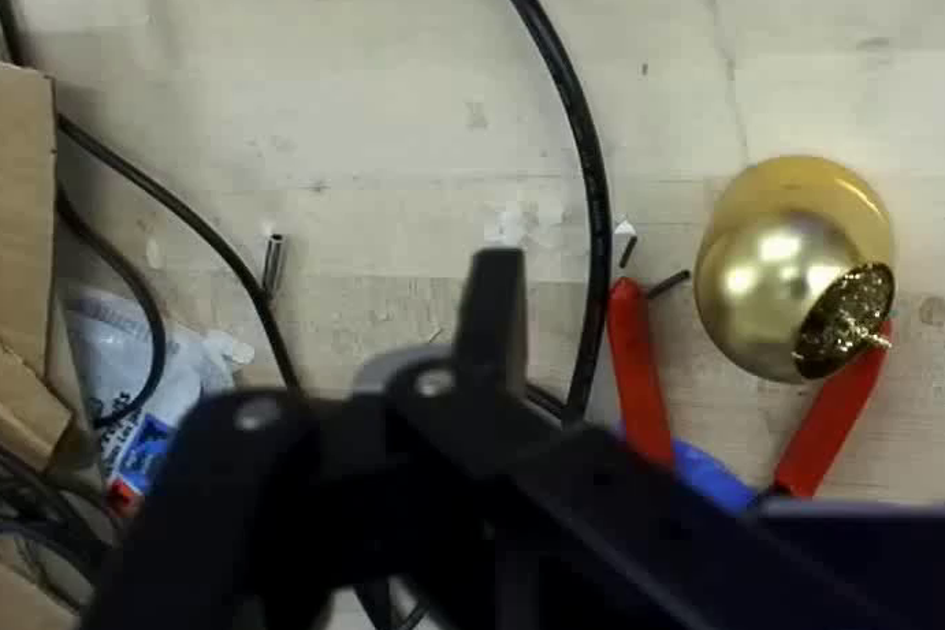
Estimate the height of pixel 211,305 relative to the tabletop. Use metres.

0.000

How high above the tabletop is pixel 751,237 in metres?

0.057

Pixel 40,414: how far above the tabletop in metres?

0.027

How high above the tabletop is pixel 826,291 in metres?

0.066

